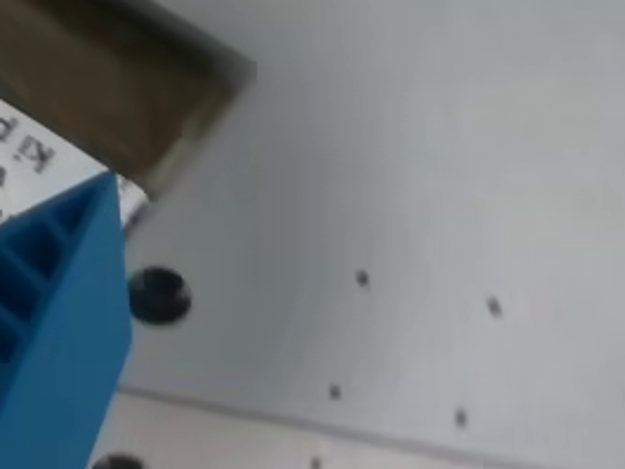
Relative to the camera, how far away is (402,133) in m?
0.359

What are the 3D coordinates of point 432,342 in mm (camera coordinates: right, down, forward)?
(33, 30, 386)

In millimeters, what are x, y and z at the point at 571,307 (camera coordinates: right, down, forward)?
(69, 20, 378)

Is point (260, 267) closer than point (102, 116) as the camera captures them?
No

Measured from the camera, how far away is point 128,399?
39.9 centimetres

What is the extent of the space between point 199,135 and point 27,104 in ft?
0.138

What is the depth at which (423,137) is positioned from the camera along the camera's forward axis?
35.9cm

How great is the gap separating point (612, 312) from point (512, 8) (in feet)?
0.294

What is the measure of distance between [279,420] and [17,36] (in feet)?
0.420

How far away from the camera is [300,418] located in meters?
0.399

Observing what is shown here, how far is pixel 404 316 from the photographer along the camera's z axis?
383 millimetres

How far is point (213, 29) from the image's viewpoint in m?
0.350

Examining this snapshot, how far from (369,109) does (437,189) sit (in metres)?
0.028

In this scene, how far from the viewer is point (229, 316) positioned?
0.386 m

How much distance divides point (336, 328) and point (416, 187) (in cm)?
4.7

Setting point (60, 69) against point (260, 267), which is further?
point (260, 267)

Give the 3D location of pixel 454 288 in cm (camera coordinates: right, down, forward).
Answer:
(3.8, 1.5, 37.8)

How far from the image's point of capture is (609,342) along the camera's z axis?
0.382 meters

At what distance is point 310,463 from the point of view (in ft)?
1.329

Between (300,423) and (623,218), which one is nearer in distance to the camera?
(623,218)

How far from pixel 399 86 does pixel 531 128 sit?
0.116 ft
